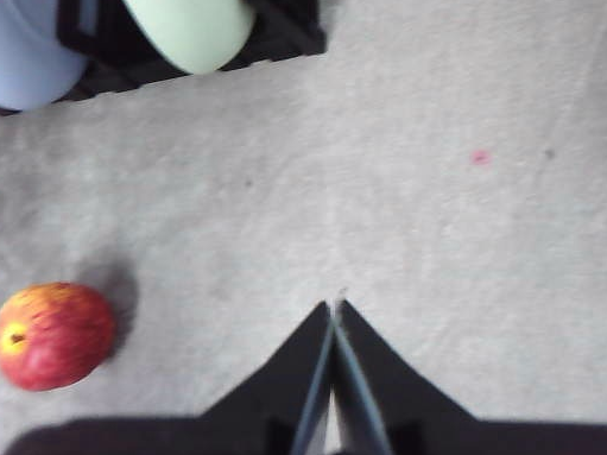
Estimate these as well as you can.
How far away from the viewer does the spot at (32,310) sit, in millimeters? Reply in plain English. Somewhere near 378 mm.
Compute the depth of the spot at (520,233) in camera coordinates. Use millimeters. Reply in plain English. Close to 288 mm.
How far does the spot at (298,67) lie from the point of view of this shot, in millimeters? Reply in plain English. Depth: 364 mm.
Estimate how far from the lens the spot at (220,184) is. Use millimeters. Reply in plain English. About 387 mm.
